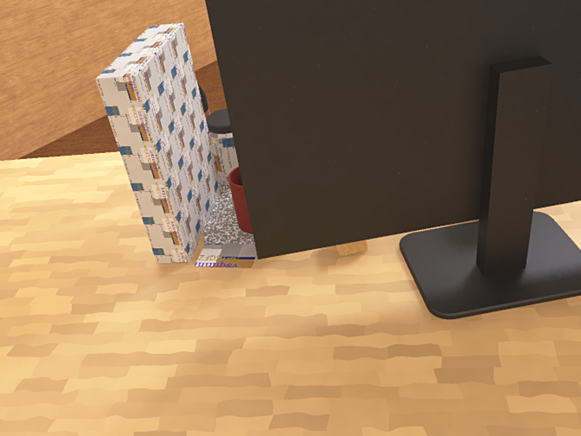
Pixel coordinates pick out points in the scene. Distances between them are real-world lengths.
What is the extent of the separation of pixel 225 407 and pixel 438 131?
382 mm

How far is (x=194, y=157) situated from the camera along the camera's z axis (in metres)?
0.89

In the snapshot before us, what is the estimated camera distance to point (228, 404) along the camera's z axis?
0.65 meters

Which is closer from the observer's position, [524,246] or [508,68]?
[508,68]

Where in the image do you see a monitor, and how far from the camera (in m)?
(449,131), 0.651 m

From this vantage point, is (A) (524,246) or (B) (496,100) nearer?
(B) (496,100)

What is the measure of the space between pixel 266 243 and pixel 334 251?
0.16m

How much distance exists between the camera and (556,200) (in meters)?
0.72

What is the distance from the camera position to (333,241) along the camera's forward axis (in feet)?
2.35

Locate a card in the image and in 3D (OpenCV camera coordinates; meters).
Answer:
[227, 255], at (-0.092, 0.055, 0.861)

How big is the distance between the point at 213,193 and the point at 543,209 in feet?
1.67

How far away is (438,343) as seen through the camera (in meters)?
0.68

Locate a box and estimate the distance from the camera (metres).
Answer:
(162, 139), 0.771 metres

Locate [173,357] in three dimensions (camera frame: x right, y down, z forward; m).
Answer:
(-0.142, 0.169, 0.712)

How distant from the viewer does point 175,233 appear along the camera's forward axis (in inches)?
32.63

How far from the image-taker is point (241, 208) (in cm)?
87.7

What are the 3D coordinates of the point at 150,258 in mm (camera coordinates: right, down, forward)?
(-211, 60, 882)

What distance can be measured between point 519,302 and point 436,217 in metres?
0.14

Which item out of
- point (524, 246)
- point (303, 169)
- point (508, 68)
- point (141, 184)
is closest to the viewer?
point (508, 68)

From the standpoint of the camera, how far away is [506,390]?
0.61 m
